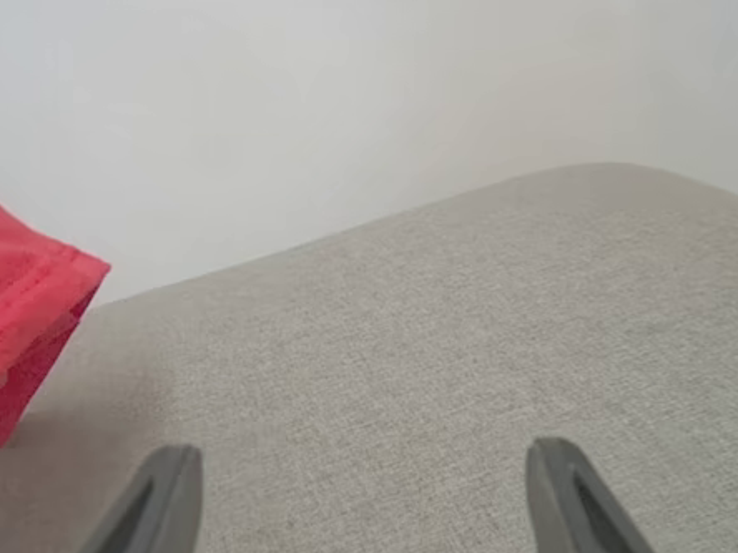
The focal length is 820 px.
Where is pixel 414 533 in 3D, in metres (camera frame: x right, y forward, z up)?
(0.014, 0.233, -0.076)

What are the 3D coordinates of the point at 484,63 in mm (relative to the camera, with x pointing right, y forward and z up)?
(88, 652, 156)

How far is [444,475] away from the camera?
254mm

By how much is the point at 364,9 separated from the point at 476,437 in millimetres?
427

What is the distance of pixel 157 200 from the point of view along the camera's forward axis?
0.623m

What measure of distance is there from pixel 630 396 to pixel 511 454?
0.050m

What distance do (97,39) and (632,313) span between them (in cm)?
42.1

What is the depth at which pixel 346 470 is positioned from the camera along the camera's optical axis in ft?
0.874

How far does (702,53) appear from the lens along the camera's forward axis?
69.0cm

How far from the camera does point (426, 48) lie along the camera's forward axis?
2.098 ft

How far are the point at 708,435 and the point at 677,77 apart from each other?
0.507m

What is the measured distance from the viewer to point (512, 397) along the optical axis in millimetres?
288

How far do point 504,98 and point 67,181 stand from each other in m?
0.330

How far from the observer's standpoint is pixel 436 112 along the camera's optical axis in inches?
25.73

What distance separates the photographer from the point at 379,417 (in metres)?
0.291

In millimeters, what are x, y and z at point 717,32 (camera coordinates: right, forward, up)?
(279, 687, 192)

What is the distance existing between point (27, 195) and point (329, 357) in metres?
0.355

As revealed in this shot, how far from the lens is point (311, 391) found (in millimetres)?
317
